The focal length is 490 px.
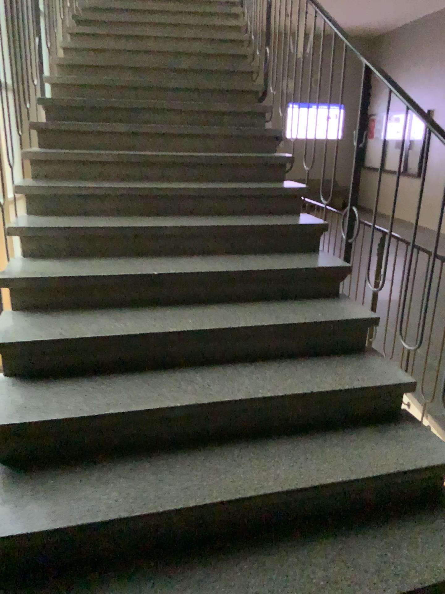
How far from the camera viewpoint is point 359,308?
7.43 ft

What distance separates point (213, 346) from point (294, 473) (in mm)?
633

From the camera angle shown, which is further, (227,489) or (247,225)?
(247,225)

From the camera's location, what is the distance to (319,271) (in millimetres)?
2383

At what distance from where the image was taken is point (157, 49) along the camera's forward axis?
13.5ft

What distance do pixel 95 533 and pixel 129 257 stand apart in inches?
50.5

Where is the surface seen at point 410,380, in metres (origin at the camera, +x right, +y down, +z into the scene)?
(0.75, 0.36, 1.95)

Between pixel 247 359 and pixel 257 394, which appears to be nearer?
pixel 257 394

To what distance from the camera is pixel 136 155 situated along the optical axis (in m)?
3.01

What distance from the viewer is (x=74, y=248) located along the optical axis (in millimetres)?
2385

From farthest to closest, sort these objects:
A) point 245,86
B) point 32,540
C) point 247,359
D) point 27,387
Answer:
1. point 245,86
2. point 247,359
3. point 27,387
4. point 32,540

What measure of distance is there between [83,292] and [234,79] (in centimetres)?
243

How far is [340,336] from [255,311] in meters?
0.40

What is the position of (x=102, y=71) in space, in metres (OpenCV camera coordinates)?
(-0.91, -1.67, 3.74)

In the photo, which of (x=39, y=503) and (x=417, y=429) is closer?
(x=39, y=503)

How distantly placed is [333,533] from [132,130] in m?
2.62

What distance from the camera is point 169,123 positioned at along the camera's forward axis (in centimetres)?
331

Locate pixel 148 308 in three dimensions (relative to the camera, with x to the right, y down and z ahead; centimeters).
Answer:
(-32, 8, 215)

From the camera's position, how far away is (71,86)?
3.53 metres

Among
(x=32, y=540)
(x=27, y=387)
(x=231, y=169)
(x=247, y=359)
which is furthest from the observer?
(x=231, y=169)

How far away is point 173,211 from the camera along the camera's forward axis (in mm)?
2678

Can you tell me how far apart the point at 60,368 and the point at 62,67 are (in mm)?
2772

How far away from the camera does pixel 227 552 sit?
1486 mm
